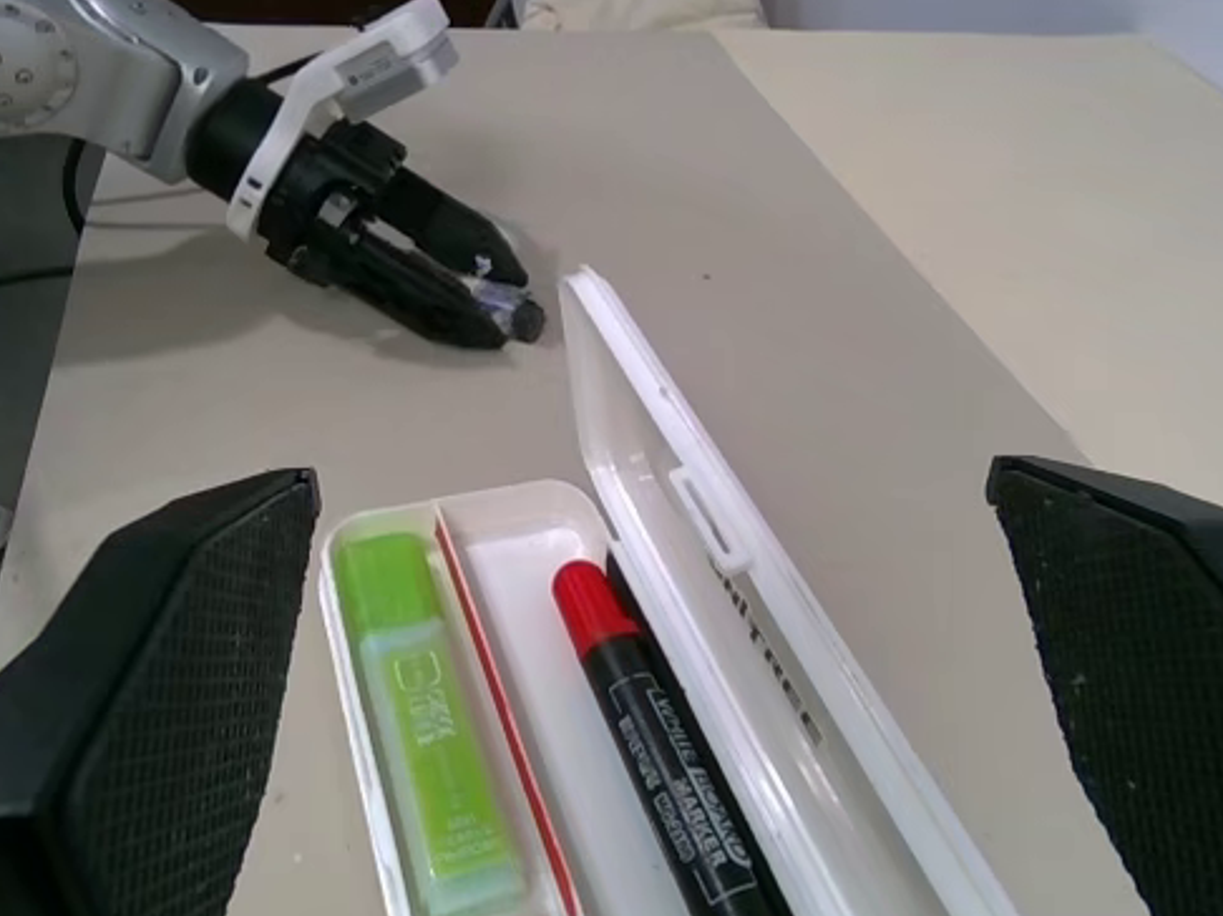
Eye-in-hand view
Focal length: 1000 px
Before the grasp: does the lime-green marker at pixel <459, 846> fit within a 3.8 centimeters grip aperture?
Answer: Yes.
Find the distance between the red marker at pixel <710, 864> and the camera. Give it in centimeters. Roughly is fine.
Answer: 23 centimeters.
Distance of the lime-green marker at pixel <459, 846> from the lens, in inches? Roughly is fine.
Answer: 9 inches.
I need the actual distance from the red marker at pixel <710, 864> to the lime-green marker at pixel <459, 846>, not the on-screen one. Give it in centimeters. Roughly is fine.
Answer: 6 centimeters.
